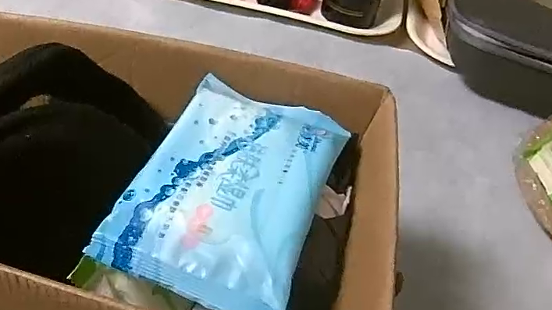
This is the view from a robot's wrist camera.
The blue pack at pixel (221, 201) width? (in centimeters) about 7.5 centimeters
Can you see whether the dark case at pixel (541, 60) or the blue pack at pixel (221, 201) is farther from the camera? the dark case
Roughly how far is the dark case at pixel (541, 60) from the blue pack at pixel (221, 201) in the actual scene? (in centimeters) about 43.4 centimeters
